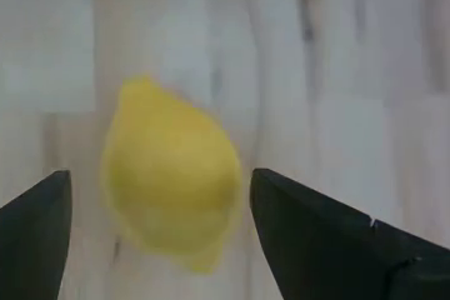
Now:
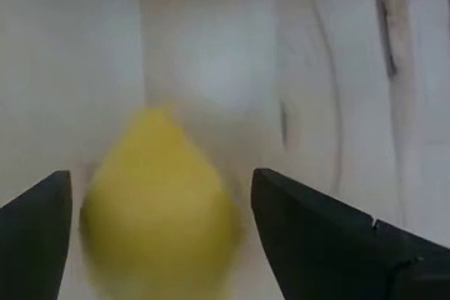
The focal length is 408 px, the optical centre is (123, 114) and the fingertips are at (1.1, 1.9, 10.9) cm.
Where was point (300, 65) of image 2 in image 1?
[231, 32]
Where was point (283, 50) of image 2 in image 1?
[217, 20]
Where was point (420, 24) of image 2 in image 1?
out of view
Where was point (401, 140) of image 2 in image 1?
[316, 95]
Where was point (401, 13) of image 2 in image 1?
out of view
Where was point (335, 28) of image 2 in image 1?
[261, 0]
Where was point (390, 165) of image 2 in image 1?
[305, 116]
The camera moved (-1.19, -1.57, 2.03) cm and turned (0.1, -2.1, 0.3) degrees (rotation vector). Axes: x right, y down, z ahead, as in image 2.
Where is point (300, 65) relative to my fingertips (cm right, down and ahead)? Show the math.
Match in image 1: (231, 32)
Lens distortion: small
Corrected for the turn = (231, 32) rotated by (-0.1, 2.1, -0.3) degrees = (247, 31)
Disparity in x = 247 − 300 = -53 px
Pixels from centre = 247 − 123 = 124 px
Depth = (focal length × move right − pixels from centre × move ahead) / disparity = (408 × (-1.19) − 124 × 2.03) / (-53) = (-485.52 − 251.72) / (-53) = -737.24 / (-53) = 13.9 cm
Right of the camera = (x − centre x) × depth / focal length = (300 − 123) × 13.9 / 408 = 6.0 cm
Down from the camera = (y − centre y) × depth / focal length = (65 − 114) × 13.9 / 408 = -1.7 cm
Offset = (right, down, depth) − fingertips = (6.0, -1.7, 13.9) − (1.1, 1.9, 10.9) = (4.9, -3.6, 3.0) cm
Between the fingers? no
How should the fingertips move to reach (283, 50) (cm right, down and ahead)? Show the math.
Match in image 1: (217, 20)
Lens distortion: small
Corrected for the turn = (217, 20) rotated by (-0.1, 2.1, -0.3) degrees = (232, 19)
Disparity in x = 232 − 283 = -51 px
Pixels from centre = 232 − 123 = 109 px
Depth = (focal length × move right − pixels from centre × move ahead) / disparity = (408 × (-1.19) − 109 × 2.03) / (-51) = (-485.52 − 221.27) / (-51) = -706.79 / (-51) = 13.9 cm
Right of the camera = (x − centre x) × depth / focal length = (283 − 123) × 13.9 / 408 = 5.5 cm
Down from the camera = (y − centre y) × depth / focal length = (50 − 114) × 13.9 / 408 = -2.2 cm
Offset = (right, down, depth) − fingertips = (5.5, -2.2, 13.9) − (1.1, 1.9, 10.9) = (4.4, -4.1, 3.0) cm
Between the fingers? no
